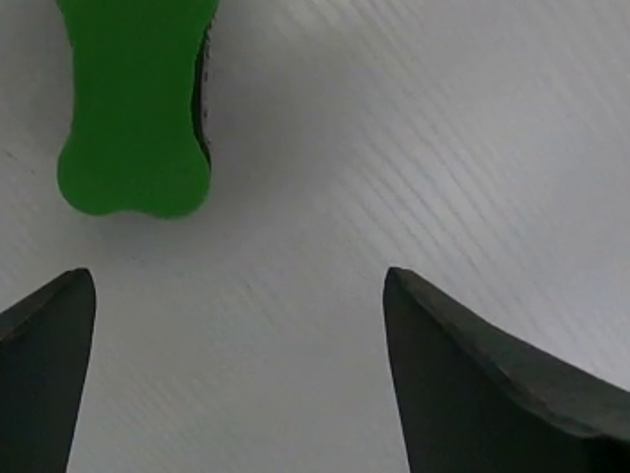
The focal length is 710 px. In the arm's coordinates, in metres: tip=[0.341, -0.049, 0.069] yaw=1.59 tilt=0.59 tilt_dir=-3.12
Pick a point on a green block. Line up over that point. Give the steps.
Green block: at (138, 0)
Going straight down, the gripper lands at: (238, 211)
Offset right in the picture ≈ -0.023 m
Offset up in the picture ≈ 0.059 m
Picture right, in the arm's axes = (cos(yaw), sin(yaw)) = (cos(1.59), sin(1.59)) = (-0.019, 1.000)
Picture up, in the arm's axes = (-sin(yaw), cos(yaw)) = (-1.000, -0.019)
Move = offset right · picture right + offset up · picture up = -0.023 · (-0.019, 1.000) + 0.059 · (-1.000, -0.019) = (-0.059, -0.024) m
New position = tip + move = (0.341, -0.049) + (-0.059, -0.024) = (0.282, -0.073) m
Length of the move = √((-0.059)² + (-0.024)²) = 0.064 m
Already lined up (within 0.02 m)? 0.064 ≥ 0.02, so no
